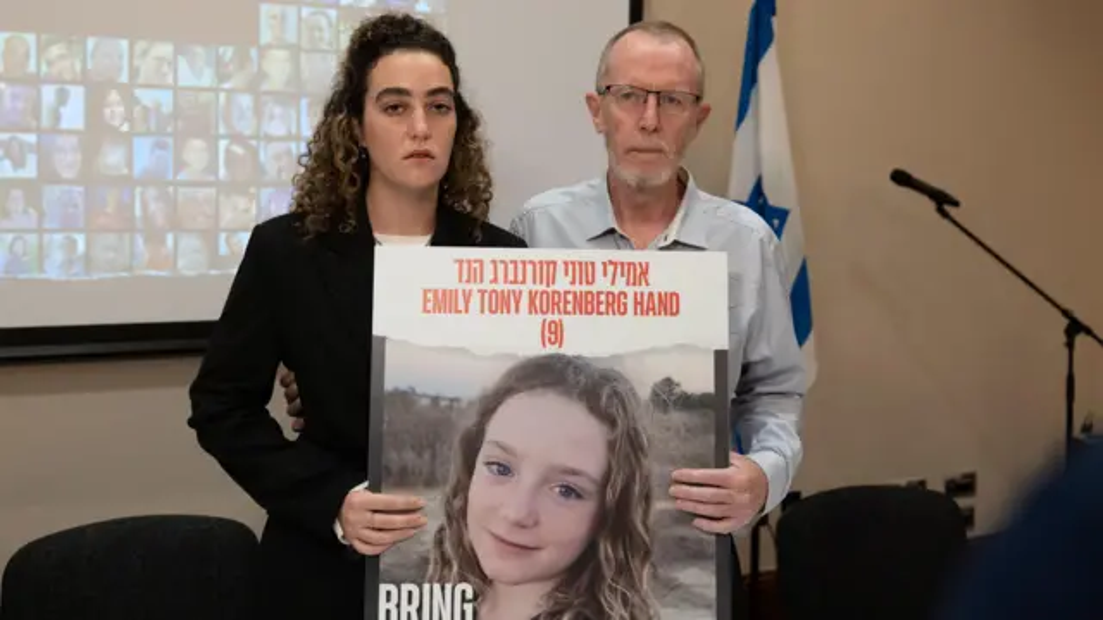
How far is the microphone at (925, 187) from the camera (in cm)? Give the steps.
Edge pixels: (890, 172), (958, 206)
Real size across the line of sight ≈ 23.1 cm
Apparent size = √((958 − 890)² + (206 − 172)²) = 76 px
Focal length ≈ 1110 px
Distance from the camera = focal length × real size ÷ apparent size = 1110 × 23.1 ÷ 76 = 337.4 cm
